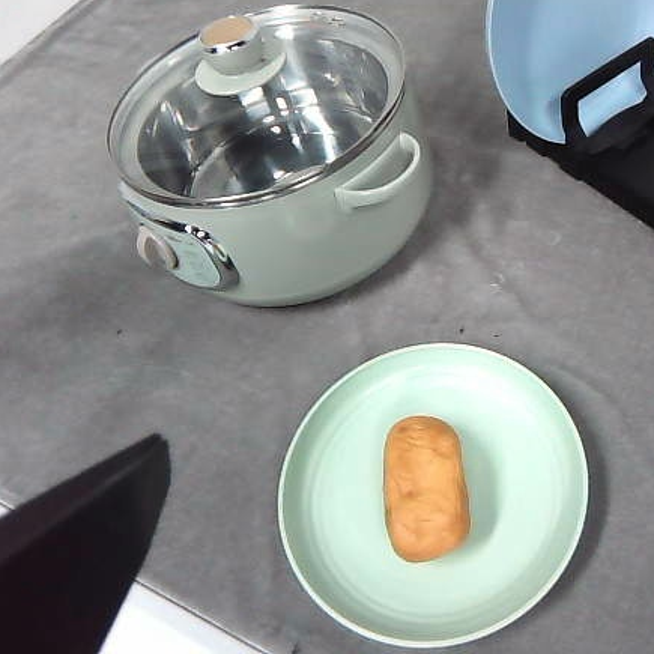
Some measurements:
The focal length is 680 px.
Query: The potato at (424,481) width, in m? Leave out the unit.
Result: 0.049
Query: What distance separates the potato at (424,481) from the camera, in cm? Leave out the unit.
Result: 41.0
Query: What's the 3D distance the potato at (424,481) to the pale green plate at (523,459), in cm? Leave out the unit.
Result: 8.0
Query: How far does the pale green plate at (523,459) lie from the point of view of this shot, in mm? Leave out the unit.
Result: 453
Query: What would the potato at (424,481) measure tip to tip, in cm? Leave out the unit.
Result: 8.7
